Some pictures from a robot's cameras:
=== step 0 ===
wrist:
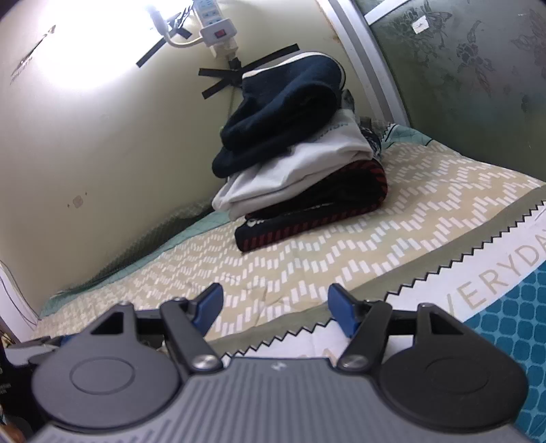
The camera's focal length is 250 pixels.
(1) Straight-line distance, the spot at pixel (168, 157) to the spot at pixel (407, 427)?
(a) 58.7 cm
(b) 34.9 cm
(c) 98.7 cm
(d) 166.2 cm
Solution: a
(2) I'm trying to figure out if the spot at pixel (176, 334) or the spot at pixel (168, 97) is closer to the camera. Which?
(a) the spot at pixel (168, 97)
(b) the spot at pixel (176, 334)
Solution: b
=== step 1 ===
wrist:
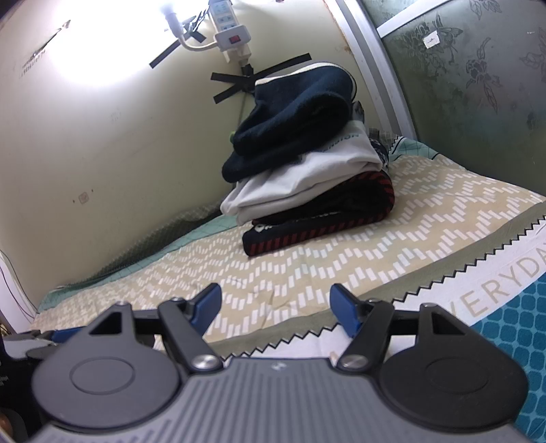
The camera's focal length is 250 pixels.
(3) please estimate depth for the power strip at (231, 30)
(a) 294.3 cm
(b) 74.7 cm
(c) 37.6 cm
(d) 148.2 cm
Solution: c
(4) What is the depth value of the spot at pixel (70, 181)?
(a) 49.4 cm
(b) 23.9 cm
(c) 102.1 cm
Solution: a
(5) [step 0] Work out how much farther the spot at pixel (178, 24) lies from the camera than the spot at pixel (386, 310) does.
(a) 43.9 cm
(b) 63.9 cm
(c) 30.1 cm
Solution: c
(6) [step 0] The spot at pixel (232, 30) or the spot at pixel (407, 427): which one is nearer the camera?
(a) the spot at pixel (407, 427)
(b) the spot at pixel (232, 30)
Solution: a
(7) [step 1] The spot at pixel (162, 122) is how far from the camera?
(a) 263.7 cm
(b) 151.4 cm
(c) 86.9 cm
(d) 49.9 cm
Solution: d
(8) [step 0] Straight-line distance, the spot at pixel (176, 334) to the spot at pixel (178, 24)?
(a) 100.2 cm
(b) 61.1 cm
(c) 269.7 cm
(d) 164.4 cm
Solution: b
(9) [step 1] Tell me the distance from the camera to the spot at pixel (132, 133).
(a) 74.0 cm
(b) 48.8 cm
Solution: b
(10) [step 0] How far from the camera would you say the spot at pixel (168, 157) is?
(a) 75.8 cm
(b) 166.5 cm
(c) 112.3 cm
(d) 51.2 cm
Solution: d
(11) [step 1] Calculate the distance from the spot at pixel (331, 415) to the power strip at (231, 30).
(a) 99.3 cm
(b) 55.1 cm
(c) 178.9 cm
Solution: b
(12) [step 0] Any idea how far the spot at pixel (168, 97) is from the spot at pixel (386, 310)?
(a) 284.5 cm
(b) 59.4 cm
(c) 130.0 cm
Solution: b
